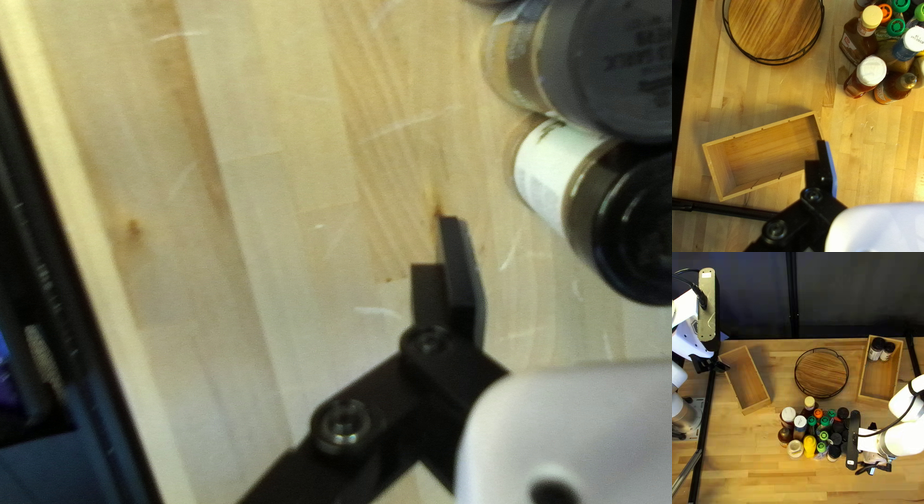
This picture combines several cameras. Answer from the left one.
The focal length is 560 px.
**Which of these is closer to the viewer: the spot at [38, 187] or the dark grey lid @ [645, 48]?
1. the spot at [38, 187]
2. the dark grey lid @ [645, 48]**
2

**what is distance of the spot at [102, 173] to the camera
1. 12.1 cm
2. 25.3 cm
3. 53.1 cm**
2

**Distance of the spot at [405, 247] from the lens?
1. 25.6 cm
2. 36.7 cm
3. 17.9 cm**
1

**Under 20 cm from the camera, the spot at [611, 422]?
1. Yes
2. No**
1

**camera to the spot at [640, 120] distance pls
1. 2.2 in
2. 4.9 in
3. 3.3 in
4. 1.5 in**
2

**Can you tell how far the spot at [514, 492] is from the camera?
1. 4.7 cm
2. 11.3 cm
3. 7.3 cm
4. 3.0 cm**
3

